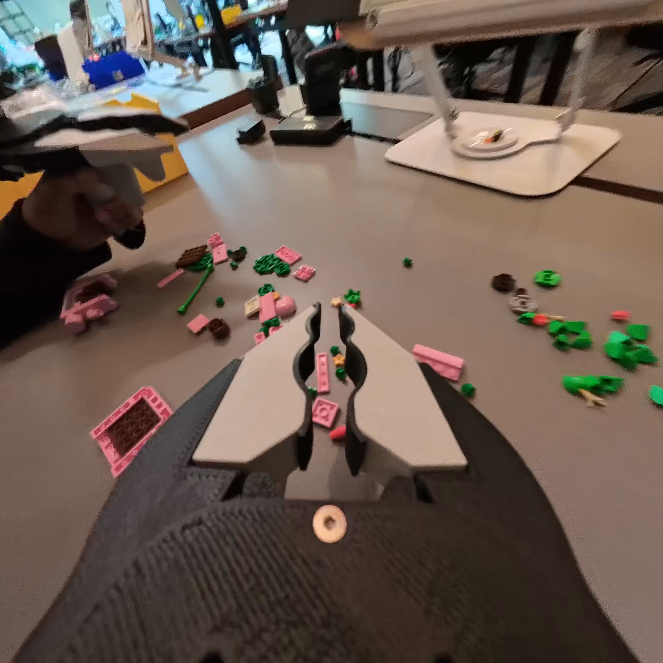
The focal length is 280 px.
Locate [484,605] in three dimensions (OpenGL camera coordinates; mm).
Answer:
(23, -40, -41)

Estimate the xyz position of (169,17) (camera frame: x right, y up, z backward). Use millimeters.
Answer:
(-2240, 4334, -3835)

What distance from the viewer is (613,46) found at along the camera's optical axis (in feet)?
7.660

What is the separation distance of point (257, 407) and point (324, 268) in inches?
8.56

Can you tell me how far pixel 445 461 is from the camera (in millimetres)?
64

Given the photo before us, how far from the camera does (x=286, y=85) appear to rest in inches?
122.30

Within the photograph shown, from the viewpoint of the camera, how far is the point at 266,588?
0.042 m

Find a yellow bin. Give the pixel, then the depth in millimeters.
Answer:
(177, 164), 488 millimeters

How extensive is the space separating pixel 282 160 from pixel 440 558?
1.754 ft

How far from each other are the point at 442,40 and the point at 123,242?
379 mm

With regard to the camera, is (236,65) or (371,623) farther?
(236,65)

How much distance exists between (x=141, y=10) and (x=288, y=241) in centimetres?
113.4

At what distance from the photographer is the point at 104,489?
0.184 meters

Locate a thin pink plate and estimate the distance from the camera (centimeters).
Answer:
(323,371), 20.4 centimeters

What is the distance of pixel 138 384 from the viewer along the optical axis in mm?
232

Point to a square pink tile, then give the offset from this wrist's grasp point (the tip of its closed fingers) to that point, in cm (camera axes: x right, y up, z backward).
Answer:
[324,412], offset (-0.4, -6.8, -3.1)

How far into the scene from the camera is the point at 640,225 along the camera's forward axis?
0.231m

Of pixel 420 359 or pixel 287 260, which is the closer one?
pixel 420 359

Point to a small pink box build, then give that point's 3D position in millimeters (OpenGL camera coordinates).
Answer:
[89,301], at (-250, 31, -288)

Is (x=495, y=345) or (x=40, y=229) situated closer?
(x=495, y=345)

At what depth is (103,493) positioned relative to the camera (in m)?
0.183
